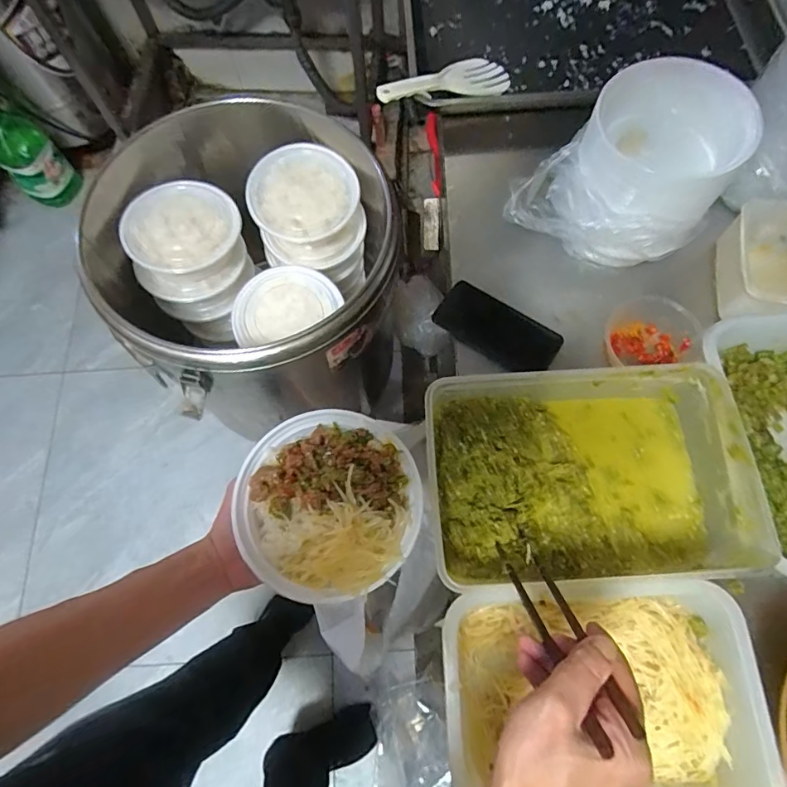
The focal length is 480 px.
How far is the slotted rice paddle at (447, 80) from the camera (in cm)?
74.8
